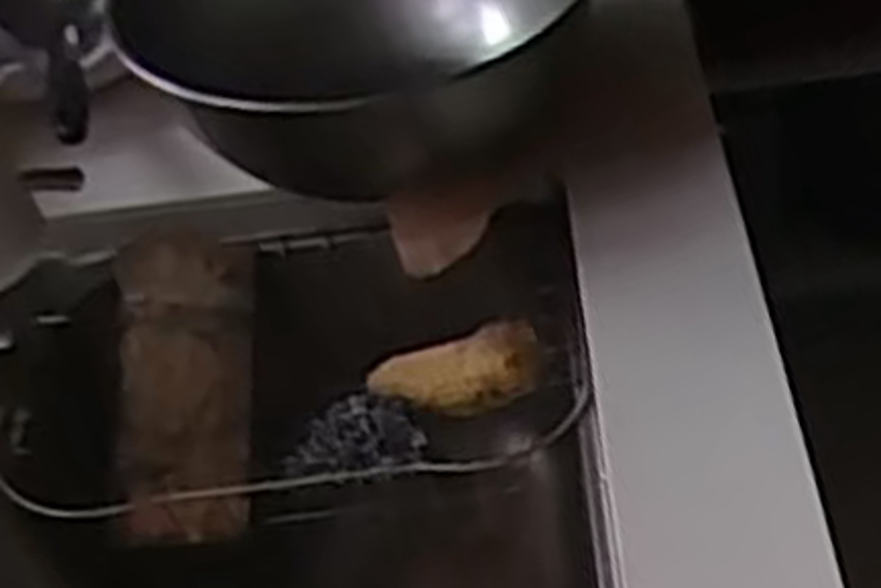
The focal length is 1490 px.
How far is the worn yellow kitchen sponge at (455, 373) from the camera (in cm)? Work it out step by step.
Edge pixels: (370, 392), (537, 334)
True span ≈ 10.7 cm
Span in the image = √((537 − 370)² + (392 − 334)²) = 177 px
Depth = focal length × true span ÷ span in the image = 1490 × 10.7 ÷ 177 = 90.1 cm
